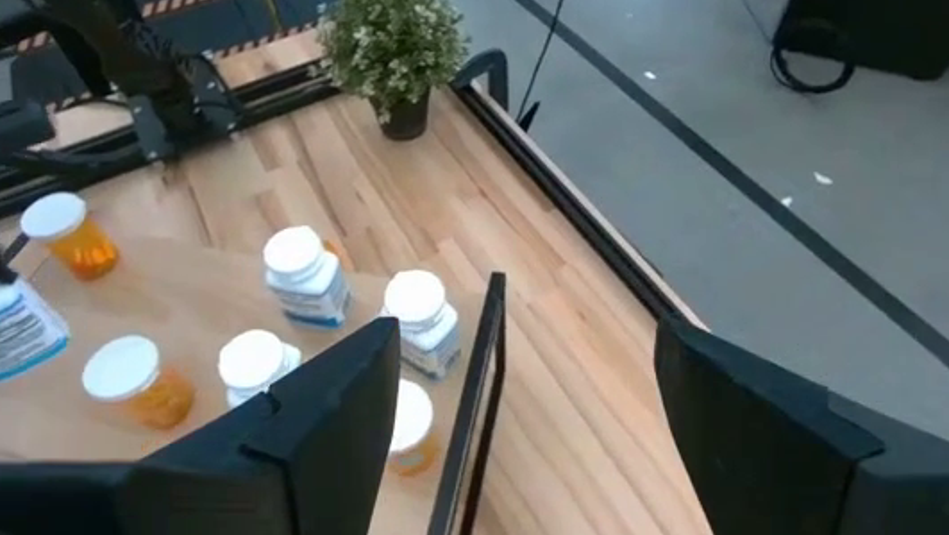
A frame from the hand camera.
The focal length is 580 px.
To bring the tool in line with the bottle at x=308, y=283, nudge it left.
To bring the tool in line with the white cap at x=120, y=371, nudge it left.
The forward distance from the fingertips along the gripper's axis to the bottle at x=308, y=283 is 27.9 centimeters.
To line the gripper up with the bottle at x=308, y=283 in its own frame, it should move 13.3 centimeters left and 11.9 centimeters down.
